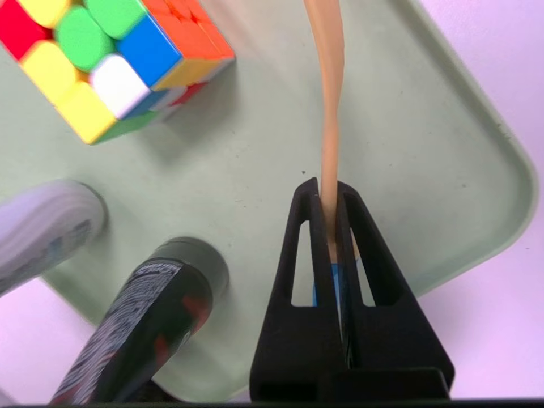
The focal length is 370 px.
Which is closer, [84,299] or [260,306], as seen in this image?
[260,306]

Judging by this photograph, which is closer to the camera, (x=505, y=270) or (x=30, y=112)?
(x=505, y=270)

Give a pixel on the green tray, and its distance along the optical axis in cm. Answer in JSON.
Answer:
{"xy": [445, 141], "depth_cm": 16.5}

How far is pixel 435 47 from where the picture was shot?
0.150 metres

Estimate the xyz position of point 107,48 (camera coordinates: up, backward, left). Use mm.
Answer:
(54, -129, 57)

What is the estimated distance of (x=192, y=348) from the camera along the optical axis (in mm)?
258

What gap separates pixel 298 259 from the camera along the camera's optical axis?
0.207 m

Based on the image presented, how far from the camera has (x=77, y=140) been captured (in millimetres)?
214

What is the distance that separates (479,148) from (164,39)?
0.460 ft

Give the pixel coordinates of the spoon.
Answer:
[331,84]

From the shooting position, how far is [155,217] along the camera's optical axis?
222 millimetres

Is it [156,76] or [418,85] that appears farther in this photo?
[418,85]

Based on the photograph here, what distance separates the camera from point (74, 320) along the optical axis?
0.282 meters

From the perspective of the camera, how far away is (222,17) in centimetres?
16.9

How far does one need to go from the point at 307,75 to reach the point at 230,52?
0.120 feet

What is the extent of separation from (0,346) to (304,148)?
1.013 ft

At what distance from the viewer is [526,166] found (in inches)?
6.10

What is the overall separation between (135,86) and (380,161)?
0.370 feet

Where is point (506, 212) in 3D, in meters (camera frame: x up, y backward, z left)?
(-0.004, -0.169, -0.114)
